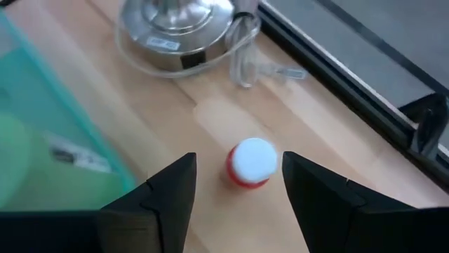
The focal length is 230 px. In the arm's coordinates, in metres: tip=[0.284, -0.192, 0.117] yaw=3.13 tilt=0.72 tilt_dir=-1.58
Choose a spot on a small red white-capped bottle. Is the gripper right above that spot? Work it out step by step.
Small red white-capped bottle: at (251, 161)
Where the gripper would land: (240, 172)
Error right in the image ~ 0.007 m
Error up in the image ~ 0.007 m
Image right, in the arm's axes = (cos(yaw), sin(yaw)) = (cos(3.13), sin(3.13)) = (-1.000, 0.012)
Image up, in the arm's axes = (-sin(yaw), cos(yaw)) = (-0.012, -1.000)
Move = error right * image right + error up * image up = 0.007 * (-1.000, 0.012) + 0.007 * (-0.012, -1.000) = (-0.007, -0.007) m
Goal = tip + move = (0.284, -0.192) + (-0.007, -0.007) = (0.277, -0.199) m
Distance to move = sqrt((-0.007)**2 + (-0.007)**2) = 0.010 m
Lined up (within 0.02 m)? 0.010 < 0.02, so yes
